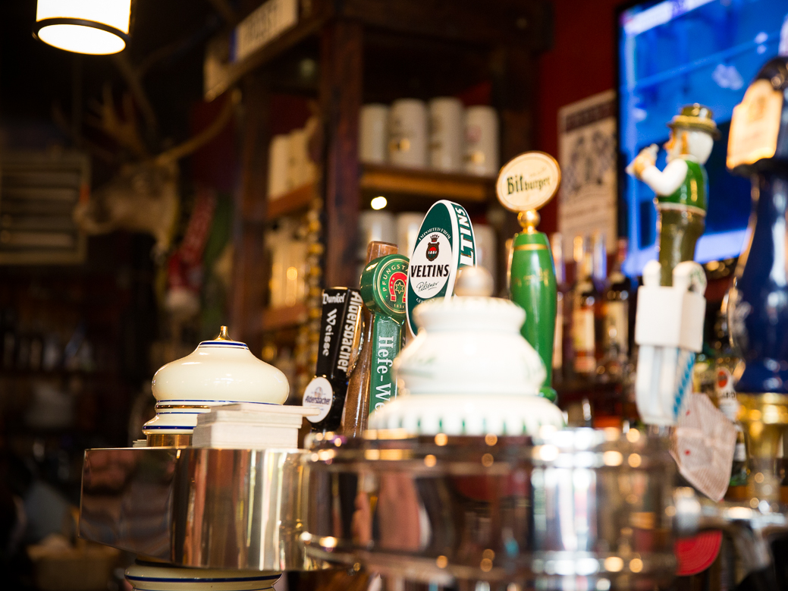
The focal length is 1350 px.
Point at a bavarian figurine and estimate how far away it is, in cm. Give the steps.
Location: (679, 184)
Edge pixels: (668, 284), (690, 104)
Apparent span = sqrt((690 - 668)^2 + (284 - 104)^2) = 181 px
True span: about 15.5 cm
Depth = focal length * true span / apparent span = 1350 * 15.5 / 181 = 115.6 cm
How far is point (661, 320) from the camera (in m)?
1.10
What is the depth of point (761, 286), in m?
1.04
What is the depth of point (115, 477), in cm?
134.1
